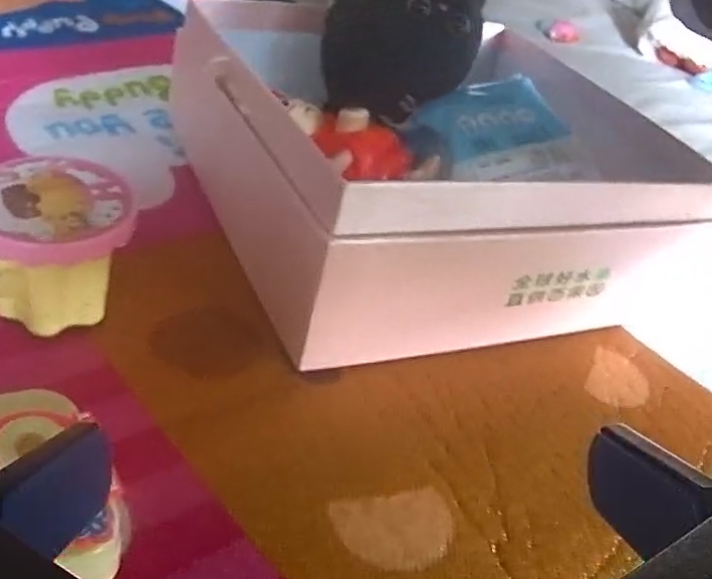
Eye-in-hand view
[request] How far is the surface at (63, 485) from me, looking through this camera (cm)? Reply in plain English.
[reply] The surface at (63, 485) is at a depth of 11.3 centimeters.
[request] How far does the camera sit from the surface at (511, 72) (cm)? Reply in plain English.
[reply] Along the camera's viewing axis, the surface at (511, 72) is 41.1 centimeters out.
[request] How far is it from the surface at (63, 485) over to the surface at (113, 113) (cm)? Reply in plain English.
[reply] In the real scene, the surface at (63, 485) and the surface at (113, 113) are separated by 29.2 centimeters, point to point.
